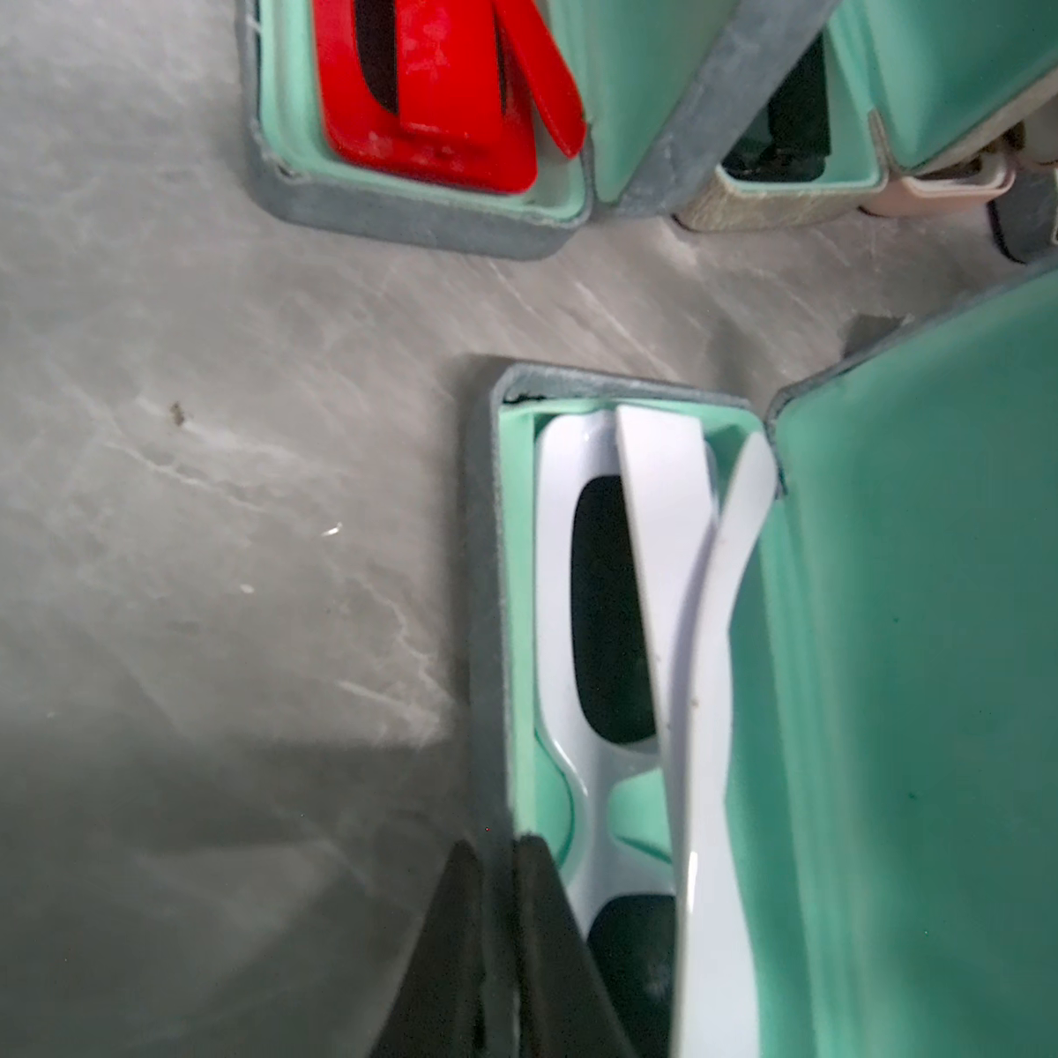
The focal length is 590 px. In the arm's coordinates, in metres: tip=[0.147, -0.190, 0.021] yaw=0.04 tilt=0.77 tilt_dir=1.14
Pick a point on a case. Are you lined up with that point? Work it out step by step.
Case: pixel (678, 68)
Spot straight below the gripper: (514, 861)
Gap right in the picture ≈ 0.012 m
Gap up in the picture ≈ 0.113 m
Picture right, in the arm's axes = (cos(yaw), sin(yaw)) = (cos(0.04), sin(0.04)) = (0.999, 0.040)
Picture up, in the arm's axes = (-sin(yaw), cos(yaw)) = (-0.040, 0.999)
Move = gap right × picture right + gap up × picture up = 0.012 × (0.999, 0.040) + 0.113 × (-0.040, 0.999) = (0.007, 0.113) m
New position = tip + move = (0.147, -0.190) + (0.007, 0.113) = (0.154, -0.077) m
Length of the move = √(0.007² + 0.113²) = 0.113 m
Lined up (within 0.02 m)? 0.113 ≥ 0.02, so no
